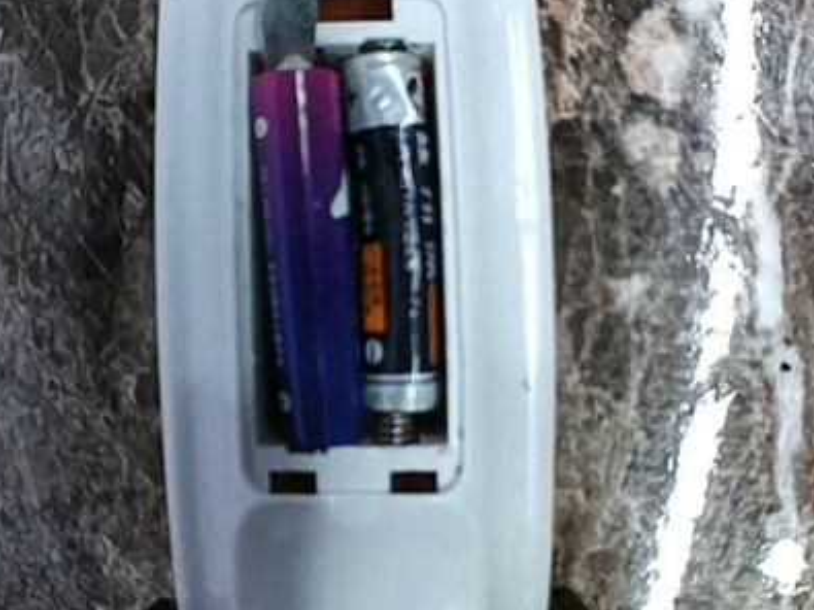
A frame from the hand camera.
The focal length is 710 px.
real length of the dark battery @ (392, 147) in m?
0.045 m.
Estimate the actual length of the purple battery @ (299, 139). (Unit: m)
0.041 m.
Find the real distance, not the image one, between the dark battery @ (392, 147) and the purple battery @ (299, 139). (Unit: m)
0.010 m.
